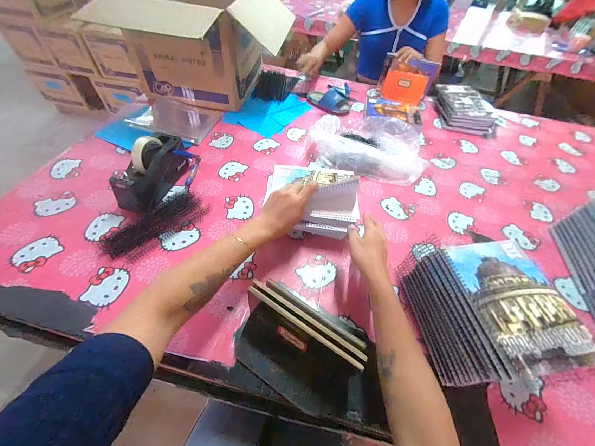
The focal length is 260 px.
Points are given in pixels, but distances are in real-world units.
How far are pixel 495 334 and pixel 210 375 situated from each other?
431 mm

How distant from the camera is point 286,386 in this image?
0.428 m

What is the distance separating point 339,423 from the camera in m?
0.408

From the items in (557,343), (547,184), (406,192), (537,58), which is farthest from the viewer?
(537,58)

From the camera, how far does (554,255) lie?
64.9 cm

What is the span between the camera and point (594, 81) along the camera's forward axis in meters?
1.858

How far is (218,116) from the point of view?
3.000ft

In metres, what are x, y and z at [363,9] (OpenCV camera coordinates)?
(0.296, -0.949, 1.154)

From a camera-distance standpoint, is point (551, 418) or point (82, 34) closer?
point (551, 418)

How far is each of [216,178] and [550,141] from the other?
1.243m

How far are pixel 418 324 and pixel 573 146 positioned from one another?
1.058 m

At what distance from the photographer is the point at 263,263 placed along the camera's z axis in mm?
572

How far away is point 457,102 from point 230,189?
35.87 inches

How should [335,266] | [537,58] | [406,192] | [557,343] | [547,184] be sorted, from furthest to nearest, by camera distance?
1. [537,58]
2. [547,184]
3. [406,192]
4. [335,266]
5. [557,343]

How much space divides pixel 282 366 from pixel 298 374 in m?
0.029

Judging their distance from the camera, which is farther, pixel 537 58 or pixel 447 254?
pixel 537 58

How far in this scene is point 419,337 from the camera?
0.497 m

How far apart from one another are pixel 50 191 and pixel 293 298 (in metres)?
0.687

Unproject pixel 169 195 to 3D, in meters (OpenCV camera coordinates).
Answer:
(-0.325, -0.070, 0.659)

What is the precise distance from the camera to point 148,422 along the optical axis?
1072 mm

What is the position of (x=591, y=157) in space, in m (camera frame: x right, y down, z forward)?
(1.056, -0.236, 0.933)

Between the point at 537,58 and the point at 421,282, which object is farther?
the point at 537,58

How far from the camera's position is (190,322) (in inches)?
18.70
